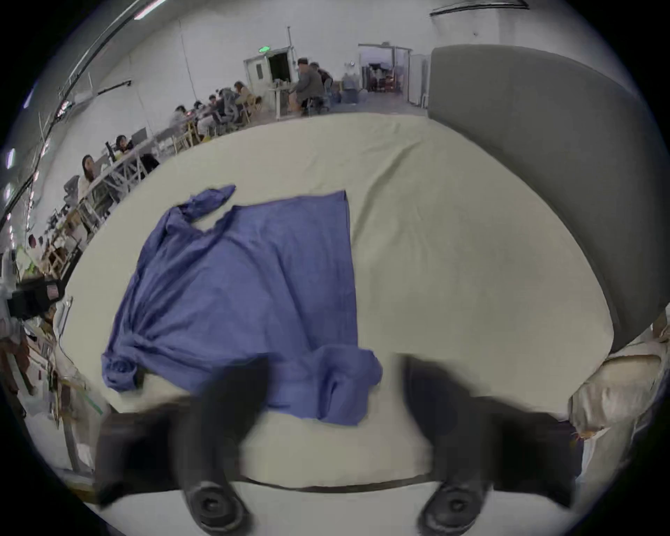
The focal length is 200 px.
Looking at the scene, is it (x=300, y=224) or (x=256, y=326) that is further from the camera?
(x=300, y=224)

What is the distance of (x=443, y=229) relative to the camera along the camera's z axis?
288 mm

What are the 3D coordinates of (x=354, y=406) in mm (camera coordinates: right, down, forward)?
(17, 124, 149)

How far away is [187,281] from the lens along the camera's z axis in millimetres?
255

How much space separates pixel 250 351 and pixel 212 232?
242 mm

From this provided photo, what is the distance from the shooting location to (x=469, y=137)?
0.660m

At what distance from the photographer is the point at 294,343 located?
19.2 cm

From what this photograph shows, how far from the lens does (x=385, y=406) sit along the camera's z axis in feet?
0.513

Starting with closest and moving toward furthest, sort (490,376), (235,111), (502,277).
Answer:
(490,376), (502,277), (235,111)

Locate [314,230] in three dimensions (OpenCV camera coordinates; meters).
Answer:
(-0.031, -0.057, 0.295)

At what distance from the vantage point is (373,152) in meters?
0.500

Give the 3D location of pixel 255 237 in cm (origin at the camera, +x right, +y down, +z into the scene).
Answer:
(-12.5, -4.9, 29.7)

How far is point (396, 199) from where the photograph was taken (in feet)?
1.127

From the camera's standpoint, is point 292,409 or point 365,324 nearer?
point 292,409

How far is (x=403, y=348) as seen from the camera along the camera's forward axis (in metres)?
0.187

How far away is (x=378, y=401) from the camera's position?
160 mm

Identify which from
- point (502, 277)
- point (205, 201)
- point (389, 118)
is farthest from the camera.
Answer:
point (389, 118)

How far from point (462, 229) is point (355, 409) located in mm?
306

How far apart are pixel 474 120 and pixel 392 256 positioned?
36.09 inches

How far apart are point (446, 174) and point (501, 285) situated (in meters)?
0.326

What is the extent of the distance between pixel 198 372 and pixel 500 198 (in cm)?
65.0

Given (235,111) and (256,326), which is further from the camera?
(235,111)

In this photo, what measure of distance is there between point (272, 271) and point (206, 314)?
0.107m
